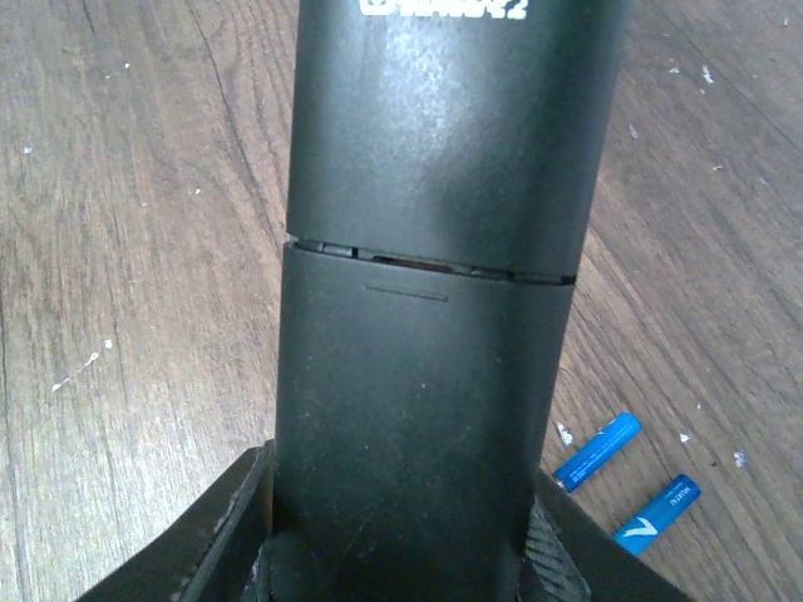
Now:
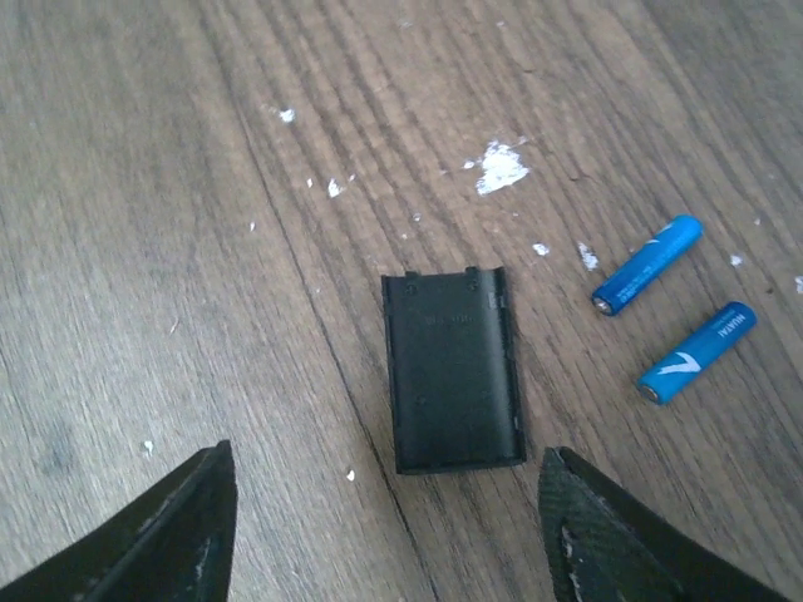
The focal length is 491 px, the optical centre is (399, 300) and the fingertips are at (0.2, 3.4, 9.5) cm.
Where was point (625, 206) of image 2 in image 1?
[593, 393]
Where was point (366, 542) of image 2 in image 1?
out of view
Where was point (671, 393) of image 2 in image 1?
[638, 551]
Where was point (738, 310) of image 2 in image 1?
[685, 482]
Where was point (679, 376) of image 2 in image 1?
[641, 539]
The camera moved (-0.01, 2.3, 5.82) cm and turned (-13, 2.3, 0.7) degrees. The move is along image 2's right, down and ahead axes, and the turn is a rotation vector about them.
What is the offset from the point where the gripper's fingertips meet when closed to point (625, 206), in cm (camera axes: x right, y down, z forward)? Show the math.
Same point in image 1: (593, 393)
Lens distortion: small
Corrected for the turn = (593, 393) rotated by (13, -2.3, -0.7) degrees = (568, 278)
Disparity in y = 278 - 206 = 72 px
Pixels from centre = 278 - 300 = -22 px
Depth = (focal length * move down - pixels from centre * move ahead) / disparity = (491 * 2.3 - (-22) * 5.82) / 72 = (1129.3 - (-128.04)) / 72 = 1257.34 / 72 = 17.5 cm
Right of the camera = (x - centre x) * depth / focal length = (625 - 399) * 17.5 / 491 = 8.1 cm
Down from the camera = (y - centre y) * depth / focal length = (206 - 300) * 17.5 / 491 = -3.4 cm
Offset = (right, down, depth) - fingertips = (8.1, -3.4, 17.5) - (0.2, 3.4, 9.5) = (7.9, -6.8, 8.0) cm
If I closed now, would that point be between the fingertips? no
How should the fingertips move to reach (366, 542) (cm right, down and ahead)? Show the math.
Same point in image 1: out of view, so can't triangulate
Depth by eye ~ 14.9 cm
Right of the camera = (x - centre x) * depth / focal length = (366 - 399) * 14.9 / 491 = -1.0 cm
Down from the camera = (y - centre y) * depth / focal length = (542 - 300) * 14.9 / 491 = 7.3 cm
Offset = (right, down, depth) - fingertips = (-1.0, 7.3, 14.9) - (0.2, 3.4, 9.5) = (-1.2, 3.9, 5.4) cm
If I closed now, would that point be between the fingertips? no
